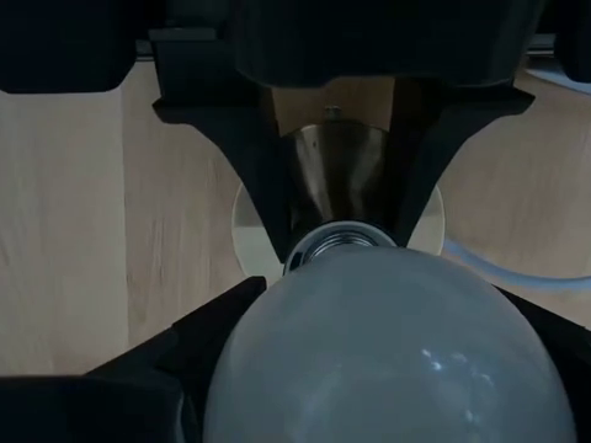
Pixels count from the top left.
What's the length of the vector from the spot at pixel (568, 341) to the spot at pixel (38, 126)? (Unit: m) No need to be exact. Leave out the unit.
0.23

Measure the straight-line distance from the spot at pixel (527, 116) to the spot at pixel (72, 358). (Unit: m) No need to be exact. Leave out the unit.
0.26

Camera-to-spot at pixel (38, 126) range? (Unit: m) No need to be exact. Leave out the unit.
0.20

